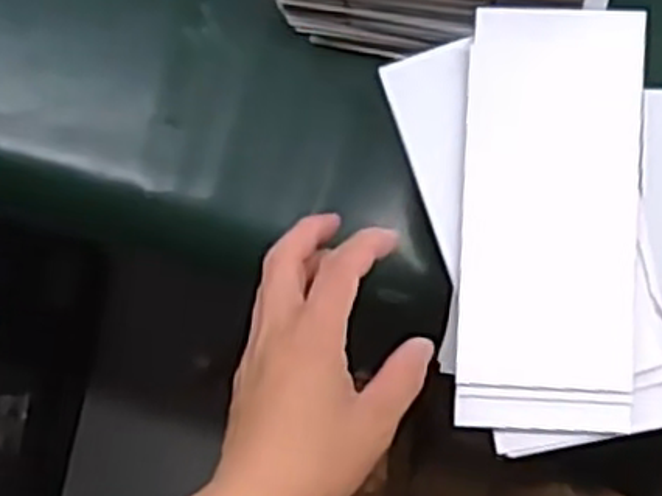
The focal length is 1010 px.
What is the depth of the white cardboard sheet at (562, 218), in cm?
46.3
